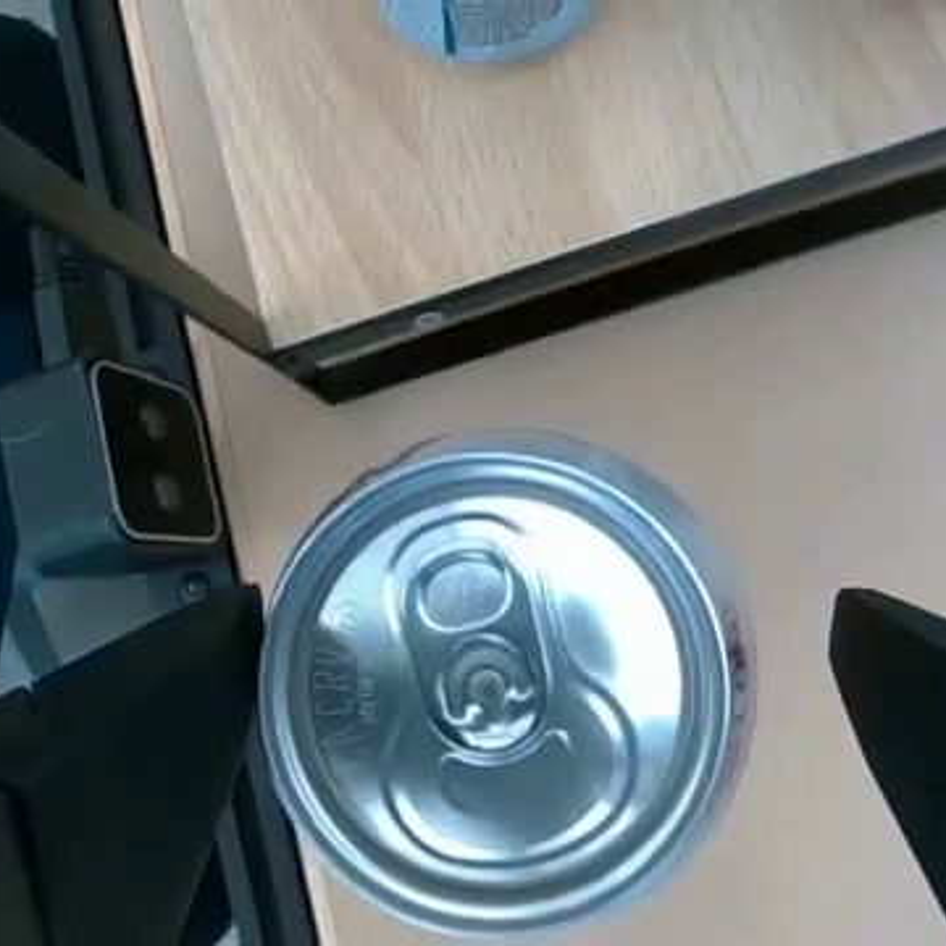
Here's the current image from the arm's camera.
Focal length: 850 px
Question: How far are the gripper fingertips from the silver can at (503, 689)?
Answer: Approximately 1.5 cm.

